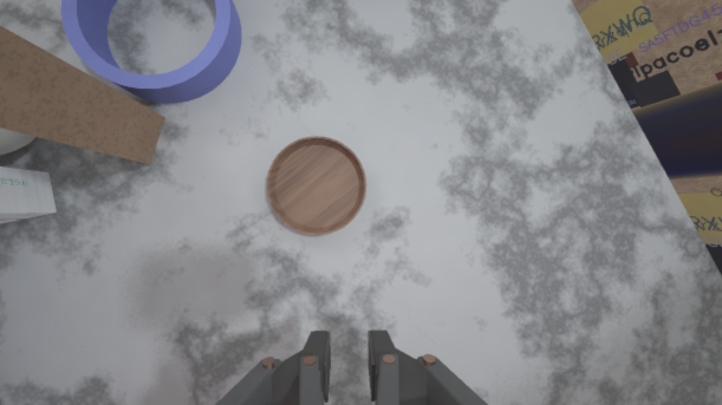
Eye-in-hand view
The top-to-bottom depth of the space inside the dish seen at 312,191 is 8 millimeters.
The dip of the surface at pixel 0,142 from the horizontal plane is 81 degrees.
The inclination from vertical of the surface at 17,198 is 0 degrees.
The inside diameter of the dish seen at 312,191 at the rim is 60 millimeters.
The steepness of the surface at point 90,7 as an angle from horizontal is 90 degrees.
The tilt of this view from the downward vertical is 6 degrees.
